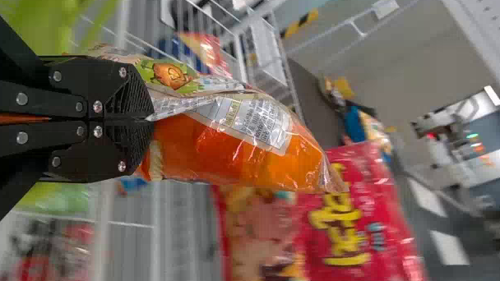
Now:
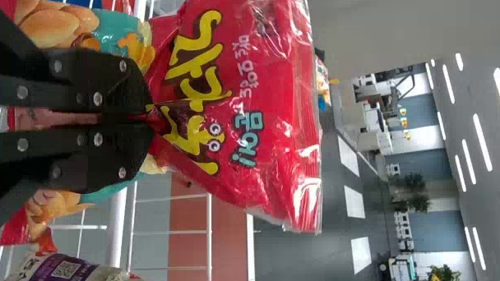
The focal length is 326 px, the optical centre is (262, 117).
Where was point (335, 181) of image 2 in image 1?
[419, 228]
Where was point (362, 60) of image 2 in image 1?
[408, 106]
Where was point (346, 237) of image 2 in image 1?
out of view
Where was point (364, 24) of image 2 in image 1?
[405, 75]
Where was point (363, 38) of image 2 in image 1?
[407, 87]
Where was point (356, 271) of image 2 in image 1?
out of view
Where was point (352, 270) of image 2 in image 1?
out of view
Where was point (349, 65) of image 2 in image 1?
[401, 113]
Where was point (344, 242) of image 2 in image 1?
out of view
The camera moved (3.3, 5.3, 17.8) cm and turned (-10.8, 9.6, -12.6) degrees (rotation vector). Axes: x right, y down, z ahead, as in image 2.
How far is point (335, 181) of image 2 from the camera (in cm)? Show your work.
Match in image 1: (419, 228)
Lens distortion: small
Corrected for the turn = (419, 228) rotated by (10.8, -9.6, 12.6) degrees = (332, 181)
Disparity in x = 332 - 335 = -3 px, too small to triangulate
Depth ≈ 535.3 cm
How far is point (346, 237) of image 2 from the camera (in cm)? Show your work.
Match in image 1: out of view, so can't triangulate
Depth ≈ 525.2 cm
